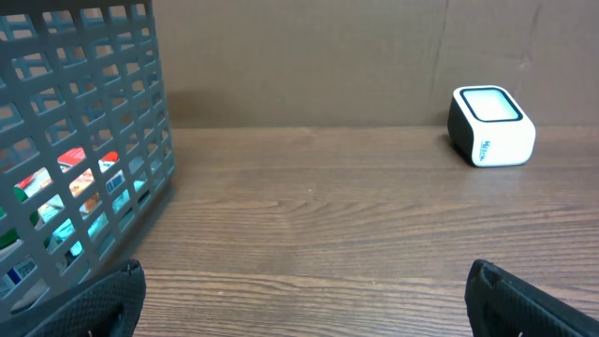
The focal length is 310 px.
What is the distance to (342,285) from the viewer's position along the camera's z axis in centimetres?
29.1

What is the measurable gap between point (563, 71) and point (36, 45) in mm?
722

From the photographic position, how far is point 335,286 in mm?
289

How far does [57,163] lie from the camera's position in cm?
22.7

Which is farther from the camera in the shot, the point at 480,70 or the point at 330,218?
the point at 480,70

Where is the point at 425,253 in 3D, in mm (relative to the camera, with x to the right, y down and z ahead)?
(131, 88, 318)

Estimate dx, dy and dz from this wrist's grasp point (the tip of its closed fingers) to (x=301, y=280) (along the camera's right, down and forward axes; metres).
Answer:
(0.002, 0.075, 0.203)

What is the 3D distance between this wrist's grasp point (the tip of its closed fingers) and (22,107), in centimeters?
22.0

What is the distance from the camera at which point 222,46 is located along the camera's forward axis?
578 millimetres

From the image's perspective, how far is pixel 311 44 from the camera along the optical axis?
0.556 m

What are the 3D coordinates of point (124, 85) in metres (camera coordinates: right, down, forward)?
(-0.174, -0.083, 0.298)

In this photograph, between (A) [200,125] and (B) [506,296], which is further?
(A) [200,125]

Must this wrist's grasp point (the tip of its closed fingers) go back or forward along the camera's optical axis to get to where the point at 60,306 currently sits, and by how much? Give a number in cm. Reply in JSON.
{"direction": "back", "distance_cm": 3.0}

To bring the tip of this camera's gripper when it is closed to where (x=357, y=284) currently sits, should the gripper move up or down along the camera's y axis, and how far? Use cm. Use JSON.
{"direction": "down", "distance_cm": 7.6}

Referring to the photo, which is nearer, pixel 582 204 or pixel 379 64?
pixel 582 204

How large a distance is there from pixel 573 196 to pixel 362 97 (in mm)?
355

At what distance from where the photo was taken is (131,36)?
0.990ft

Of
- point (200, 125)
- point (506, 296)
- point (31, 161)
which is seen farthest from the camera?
point (200, 125)

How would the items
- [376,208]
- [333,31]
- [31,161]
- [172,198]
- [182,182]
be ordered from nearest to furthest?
[31,161] → [376,208] → [172,198] → [182,182] → [333,31]

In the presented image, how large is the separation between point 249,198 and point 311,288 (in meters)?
0.171

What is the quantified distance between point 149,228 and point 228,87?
34.5 centimetres

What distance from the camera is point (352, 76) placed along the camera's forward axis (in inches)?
22.68

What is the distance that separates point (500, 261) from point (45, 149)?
409mm

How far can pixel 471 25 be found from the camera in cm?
50.7

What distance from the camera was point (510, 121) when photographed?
43.8cm

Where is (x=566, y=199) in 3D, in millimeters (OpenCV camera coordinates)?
(335, 38, 378)

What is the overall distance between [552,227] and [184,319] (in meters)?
0.398
